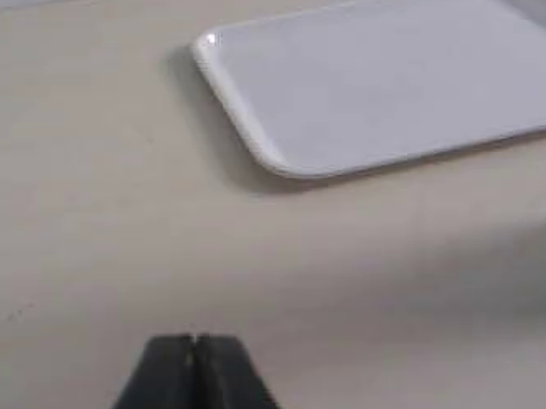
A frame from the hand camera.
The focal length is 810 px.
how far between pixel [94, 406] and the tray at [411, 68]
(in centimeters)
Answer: 32.4
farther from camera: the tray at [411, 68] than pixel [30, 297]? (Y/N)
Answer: Y
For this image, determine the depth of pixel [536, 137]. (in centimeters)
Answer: 47.9
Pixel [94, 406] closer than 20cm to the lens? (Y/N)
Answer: N
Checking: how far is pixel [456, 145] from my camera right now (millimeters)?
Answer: 465
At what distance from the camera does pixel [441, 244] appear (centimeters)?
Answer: 40.5
